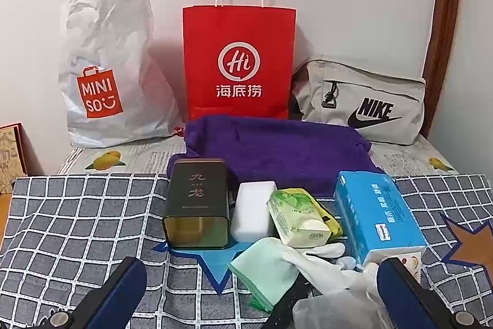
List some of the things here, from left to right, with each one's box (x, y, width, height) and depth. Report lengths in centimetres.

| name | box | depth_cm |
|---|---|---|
| purple towel | [168, 115, 215, 82] | 53.7 |
| light green cloth | [228, 238, 71, 74] | 28.7 |
| white sponge | [230, 181, 47, 62] | 35.0 |
| beige nike bag | [292, 58, 133, 87] | 58.7 |
| blue box | [335, 171, 92, 93] | 32.2 |

